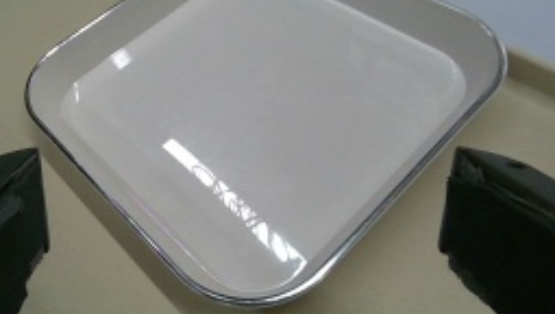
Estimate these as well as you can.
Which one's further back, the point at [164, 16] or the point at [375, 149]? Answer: The point at [164, 16]
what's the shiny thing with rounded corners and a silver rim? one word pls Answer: Tray
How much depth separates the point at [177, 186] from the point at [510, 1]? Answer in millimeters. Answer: ~50 mm
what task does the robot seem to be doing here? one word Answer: Grasping
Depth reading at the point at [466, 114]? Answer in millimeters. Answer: ~178 mm
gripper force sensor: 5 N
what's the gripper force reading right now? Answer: The gripper force sensor reads 5 N.
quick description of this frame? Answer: A shallow white tray with a shiny metallic rim sits on a beige surface, reflecting light, with two dark gripper fingers at the left and right edges.
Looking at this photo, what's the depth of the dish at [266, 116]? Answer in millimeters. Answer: ~199 mm
